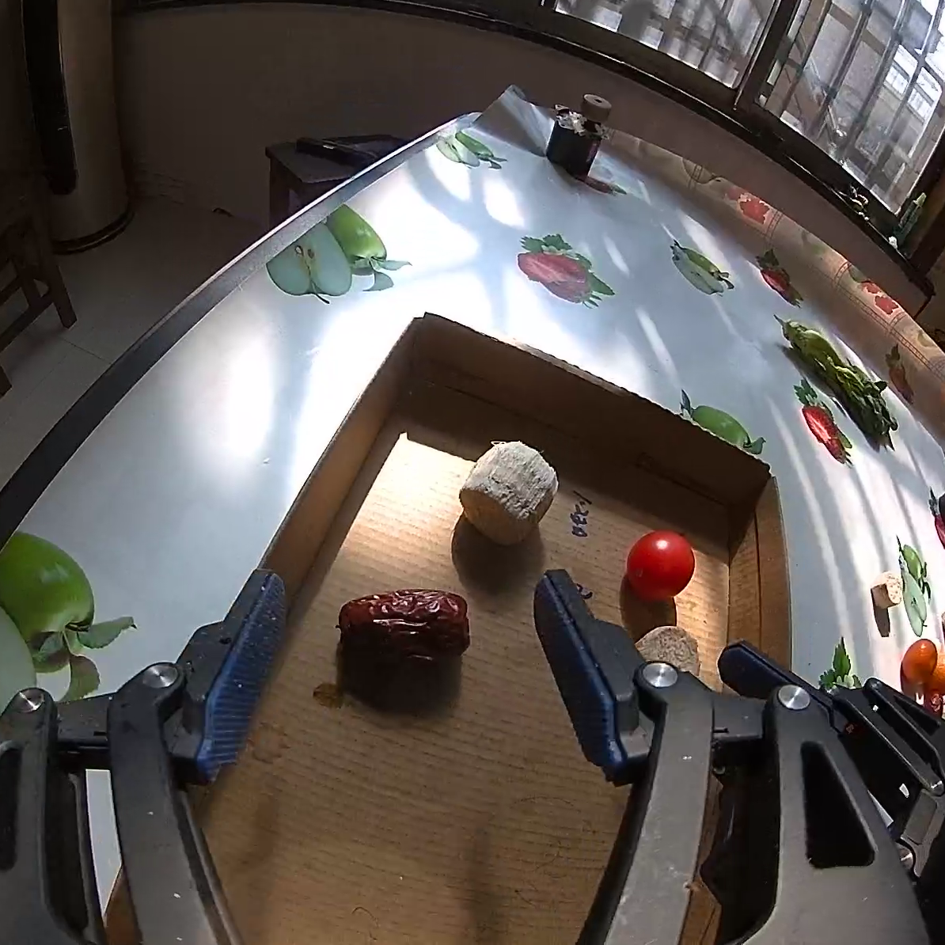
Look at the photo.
Which has fewer pixel columns between it and the image's left edge: the cherry tomato at x=660, y=560 or the pale chunk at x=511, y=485? the pale chunk
Which side of the pale chunk is the midpoint between the pale chunk and the cherry tomato at x=660, y=560, right or left? right
